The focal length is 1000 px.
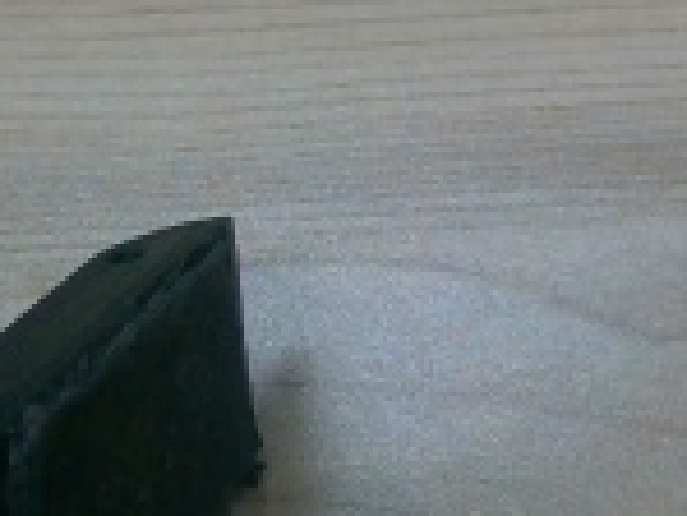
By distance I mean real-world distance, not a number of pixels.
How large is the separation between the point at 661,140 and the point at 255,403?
5.7 centimetres

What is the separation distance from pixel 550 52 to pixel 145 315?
0.225ft

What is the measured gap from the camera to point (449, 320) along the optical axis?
115 millimetres

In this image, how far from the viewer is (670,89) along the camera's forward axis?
120mm

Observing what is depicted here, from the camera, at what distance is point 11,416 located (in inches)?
2.72

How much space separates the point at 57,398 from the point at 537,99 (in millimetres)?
74

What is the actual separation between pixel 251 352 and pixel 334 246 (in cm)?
1.5

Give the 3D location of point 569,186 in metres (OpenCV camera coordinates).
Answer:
(0.027, -0.009, 0.119)

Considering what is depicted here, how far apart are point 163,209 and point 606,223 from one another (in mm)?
53

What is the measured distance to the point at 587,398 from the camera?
10.7 centimetres

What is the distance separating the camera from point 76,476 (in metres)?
0.07

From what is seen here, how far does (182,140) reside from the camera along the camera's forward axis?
13.1cm

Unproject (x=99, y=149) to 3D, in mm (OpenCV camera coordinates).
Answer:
(-29, -13, 133)

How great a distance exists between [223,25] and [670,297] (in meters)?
0.07

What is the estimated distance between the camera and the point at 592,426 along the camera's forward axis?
0.11 meters

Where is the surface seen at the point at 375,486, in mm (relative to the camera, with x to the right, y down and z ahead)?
(4, 24, 109)

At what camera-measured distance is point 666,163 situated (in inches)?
4.62

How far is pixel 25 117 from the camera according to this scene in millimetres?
137
